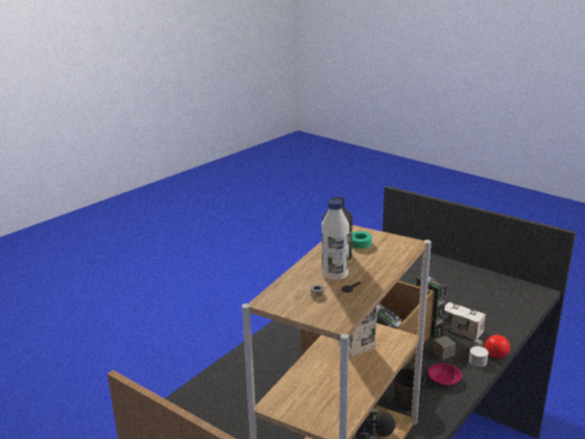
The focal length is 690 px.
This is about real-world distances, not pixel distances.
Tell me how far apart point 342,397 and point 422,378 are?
64.3 centimetres

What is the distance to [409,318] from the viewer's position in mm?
2055

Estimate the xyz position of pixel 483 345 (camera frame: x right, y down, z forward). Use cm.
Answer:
(60.1, 39.6, 215.9)

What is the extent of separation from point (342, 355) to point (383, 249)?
0.383 metres

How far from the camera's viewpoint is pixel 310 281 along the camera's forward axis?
4.881 feet

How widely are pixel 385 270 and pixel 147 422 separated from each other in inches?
29.45

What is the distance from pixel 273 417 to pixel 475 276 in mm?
1351

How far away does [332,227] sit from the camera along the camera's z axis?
4.730ft

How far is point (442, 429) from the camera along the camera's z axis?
186.0 cm

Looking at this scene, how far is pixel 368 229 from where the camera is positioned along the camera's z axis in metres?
1.714

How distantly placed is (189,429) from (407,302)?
90.4 centimetres

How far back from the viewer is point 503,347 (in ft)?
6.905

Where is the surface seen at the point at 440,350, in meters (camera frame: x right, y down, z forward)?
(0.460, 0.409, 2.138)

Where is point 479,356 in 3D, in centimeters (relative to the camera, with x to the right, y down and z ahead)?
(56.8, 41.7, 208.7)

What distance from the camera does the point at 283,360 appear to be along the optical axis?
7.055 ft

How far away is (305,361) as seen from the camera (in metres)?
1.675

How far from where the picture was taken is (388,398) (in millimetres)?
1977

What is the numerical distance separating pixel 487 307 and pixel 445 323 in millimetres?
220
